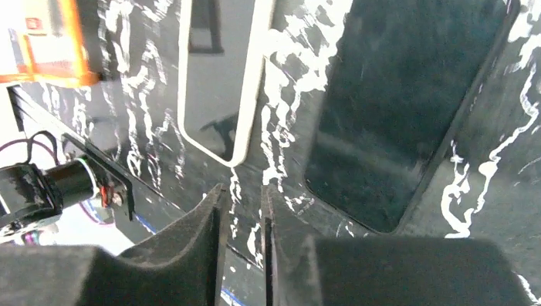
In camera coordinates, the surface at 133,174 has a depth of 0.427m.
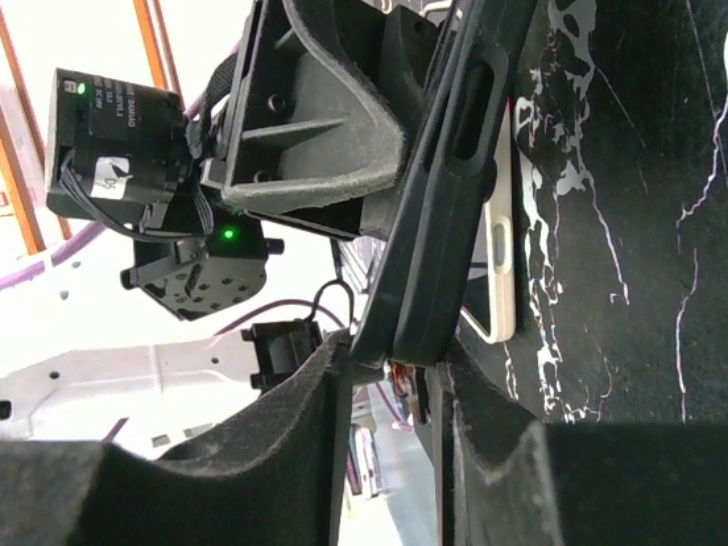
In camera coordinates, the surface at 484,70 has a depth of 0.127m.
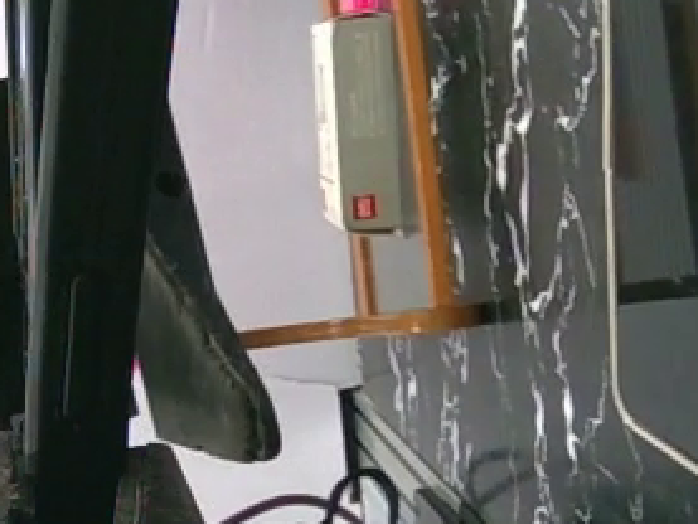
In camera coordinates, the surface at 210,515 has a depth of 0.891m.
